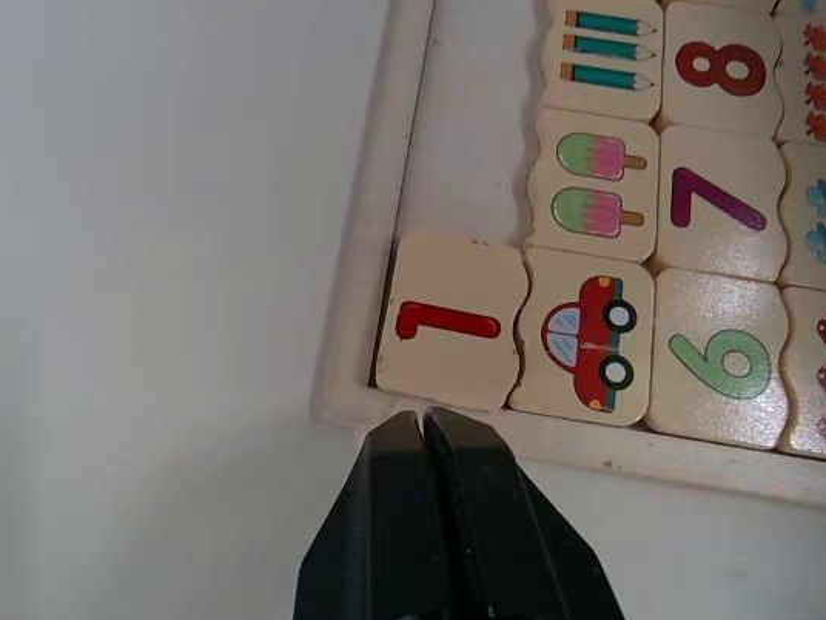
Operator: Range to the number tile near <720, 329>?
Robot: 123 mm
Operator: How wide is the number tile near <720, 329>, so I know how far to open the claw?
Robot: 26 mm
